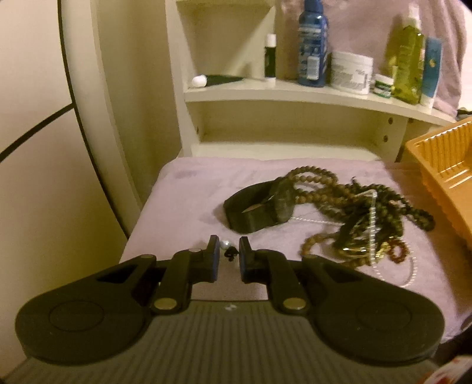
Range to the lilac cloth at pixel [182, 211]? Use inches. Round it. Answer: Approx. 9 in
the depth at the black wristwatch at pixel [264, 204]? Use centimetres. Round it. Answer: Approx. 19 cm
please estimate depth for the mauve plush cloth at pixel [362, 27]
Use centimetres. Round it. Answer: Approx. 23 cm
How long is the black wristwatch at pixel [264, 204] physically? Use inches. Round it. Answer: Approx. 3 in
